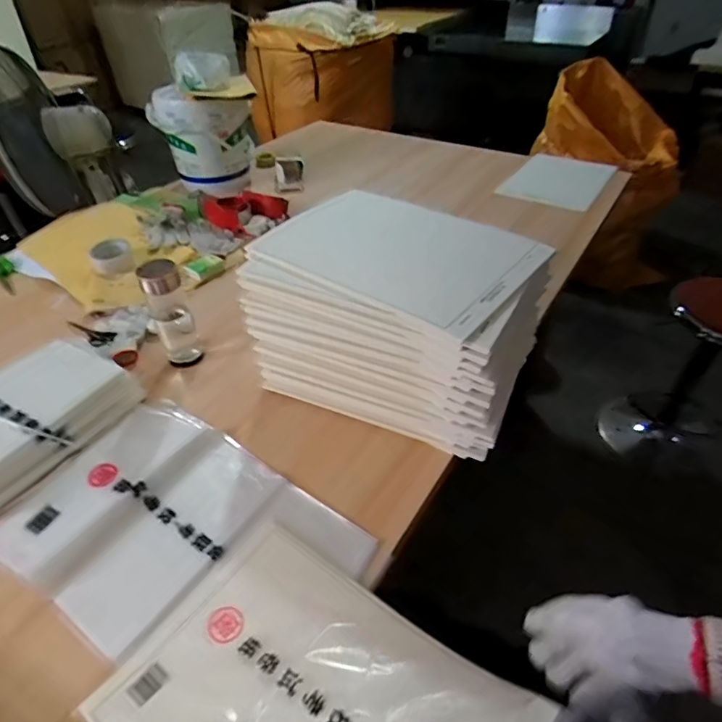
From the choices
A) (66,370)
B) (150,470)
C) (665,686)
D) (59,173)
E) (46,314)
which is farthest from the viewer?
(59,173)

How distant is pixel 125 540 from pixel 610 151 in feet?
6.21

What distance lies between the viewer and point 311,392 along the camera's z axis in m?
0.76

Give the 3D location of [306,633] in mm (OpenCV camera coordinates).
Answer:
(-59, 293, 524)

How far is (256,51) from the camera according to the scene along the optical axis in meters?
2.10

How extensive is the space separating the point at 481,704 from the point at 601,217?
108.5 cm

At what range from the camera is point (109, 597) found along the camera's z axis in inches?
22.64

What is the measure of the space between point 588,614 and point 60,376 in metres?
0.79

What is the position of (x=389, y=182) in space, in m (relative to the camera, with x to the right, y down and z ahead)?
(0.092, -0.576, 1.568)

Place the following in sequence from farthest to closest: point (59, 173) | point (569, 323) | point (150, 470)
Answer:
point (569, 323) > point (59, 173) > point (150, 470)

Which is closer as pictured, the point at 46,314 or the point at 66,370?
the point at 66,370

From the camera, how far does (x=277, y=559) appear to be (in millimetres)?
593

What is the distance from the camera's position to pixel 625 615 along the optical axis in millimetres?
442

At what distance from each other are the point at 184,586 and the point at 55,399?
362 mm

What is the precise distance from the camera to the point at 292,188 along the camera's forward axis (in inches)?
55.79

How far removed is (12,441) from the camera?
67.0 centimetres

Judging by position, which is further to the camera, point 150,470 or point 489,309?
point 150,470

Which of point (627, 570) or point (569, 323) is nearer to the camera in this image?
point (627, 570)

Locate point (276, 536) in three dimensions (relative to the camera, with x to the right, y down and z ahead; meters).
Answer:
(-0.107, 0.222, 0.616)

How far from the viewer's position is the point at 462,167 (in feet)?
4.73

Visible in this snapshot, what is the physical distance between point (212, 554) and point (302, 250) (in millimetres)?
558

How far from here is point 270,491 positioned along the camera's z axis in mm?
667

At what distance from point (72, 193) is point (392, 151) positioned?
3.197 feet
